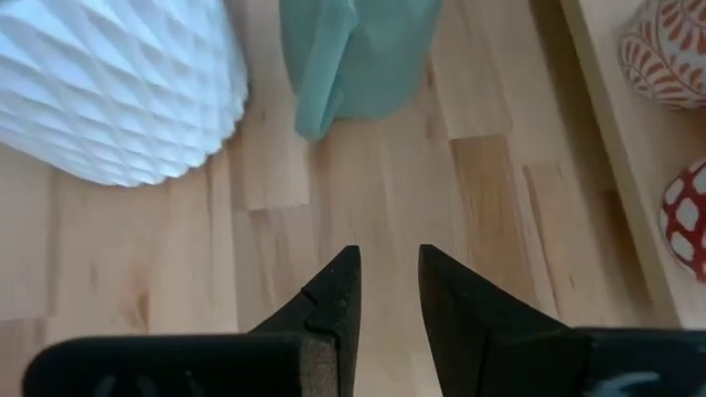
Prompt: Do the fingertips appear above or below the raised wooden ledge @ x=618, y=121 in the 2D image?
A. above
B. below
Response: B.

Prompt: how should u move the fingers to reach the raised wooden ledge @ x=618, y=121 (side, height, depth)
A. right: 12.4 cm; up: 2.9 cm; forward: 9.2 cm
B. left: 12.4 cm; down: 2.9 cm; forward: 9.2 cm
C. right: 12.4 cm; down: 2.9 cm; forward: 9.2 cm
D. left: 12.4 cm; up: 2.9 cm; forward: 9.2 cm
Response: A.

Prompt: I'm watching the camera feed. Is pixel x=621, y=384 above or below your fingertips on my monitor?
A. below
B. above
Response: A.

